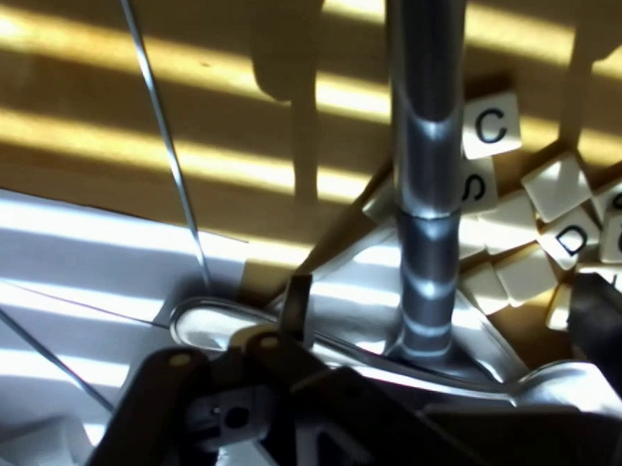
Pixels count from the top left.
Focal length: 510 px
(1) Estimate the distance from the camera to the metal shaft seen at column 427, row 114. No need to be exact.
Solution: Depth: 124 millimeters.
(2) what is distance of point column 350, row 143 to the camera
No need to be exact.
Solution: Its depth is about 164 millimeters.
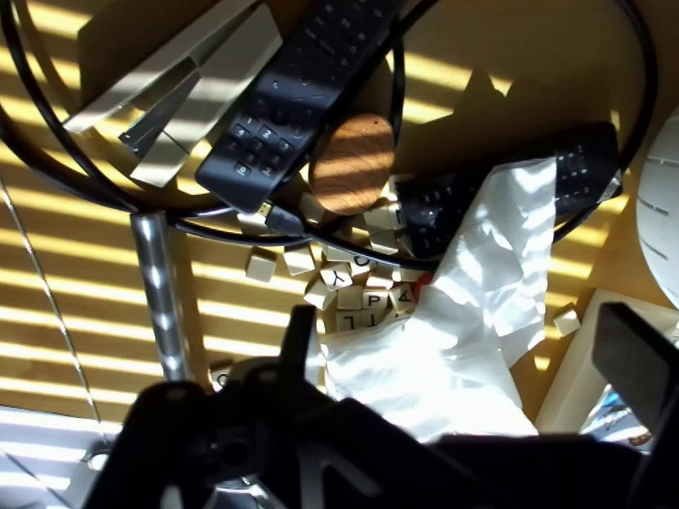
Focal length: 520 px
(3) Estimate the distance from the camera to point column 225, row 438. No need to be exact.
Solution: Depth: 112 millimeters.
(4) what is distance of point column 31, row 30 to the camera
No need to be exact.
Solution: Its depth is about 321 millimeters.
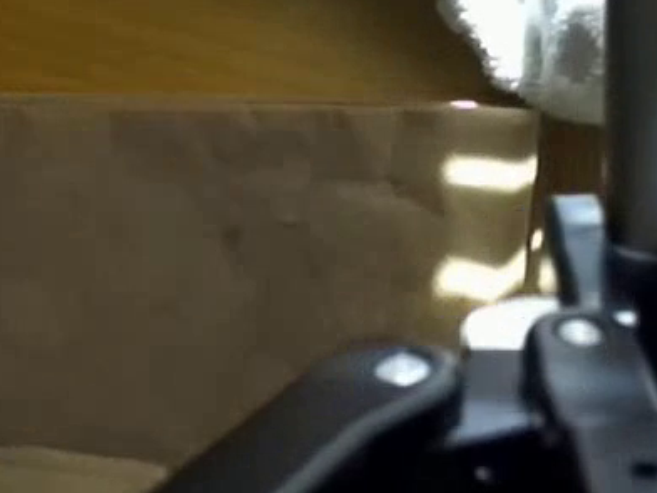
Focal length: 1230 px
(5) Estimate the distance from the camera to the brown paper bag seen at column 178, row 270. No need to be exact.
Solution: Depth: 304 millimeters.
(6) what is distance of point column 160, row 458 to the camera
No need to be exact.
Solution: Its depth is about 303 millimeters.
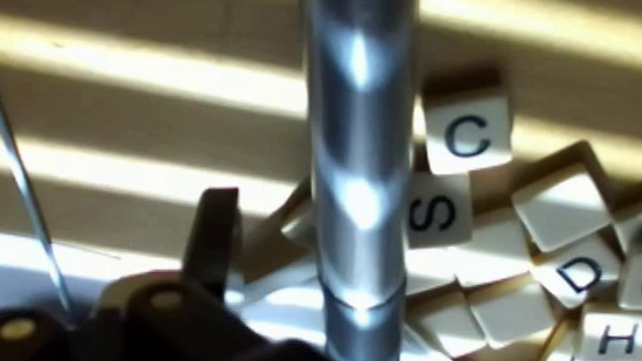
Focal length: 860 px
(7) Estimate the distance from the camera to point column 573, row 168. No need to be exact.
Solution: Depth: 197 millimeters.
(8) what is distance of the metal tube seen at column 362, row 25 to the camera
No need to be exact.
Solution: Its depth is about 132 millimeters.
